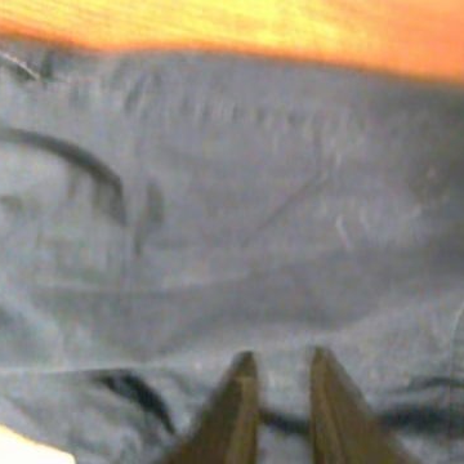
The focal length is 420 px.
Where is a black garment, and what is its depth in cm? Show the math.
Position in the image: (157, 212)
Opposite edges: (180, 432), (203, 53)
Apparent size = sqrt((203 - 180)^2 + (432 - 53)^2) = 380 px
Physical size: about 25.4 cm
Depth = focal length * physical size / apparent size = 420 * 25.4 / 380 = 28.1 cm
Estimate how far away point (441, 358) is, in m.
0.255
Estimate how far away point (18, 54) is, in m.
0.304
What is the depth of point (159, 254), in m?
0.281
